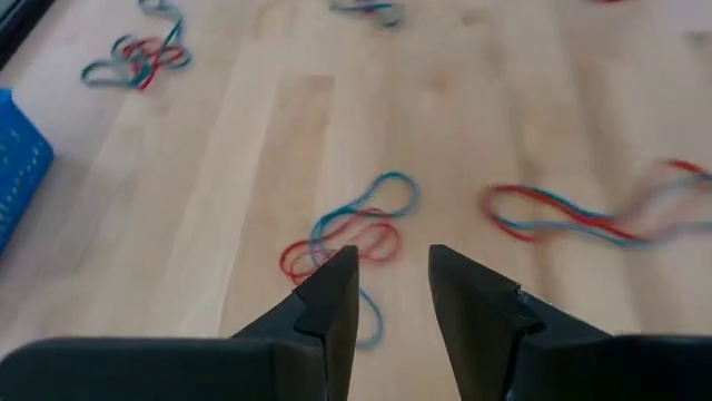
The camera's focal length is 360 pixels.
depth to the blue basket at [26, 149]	26.8 cm.
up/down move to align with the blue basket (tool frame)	0.2 cm up.
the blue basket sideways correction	26.1 cm left.
